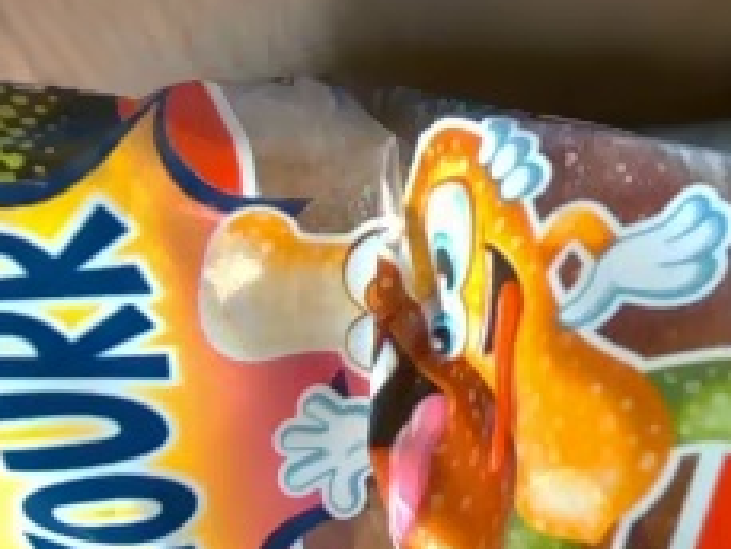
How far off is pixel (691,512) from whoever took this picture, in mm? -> 57
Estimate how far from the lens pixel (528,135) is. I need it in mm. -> 76
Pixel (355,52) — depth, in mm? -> 128
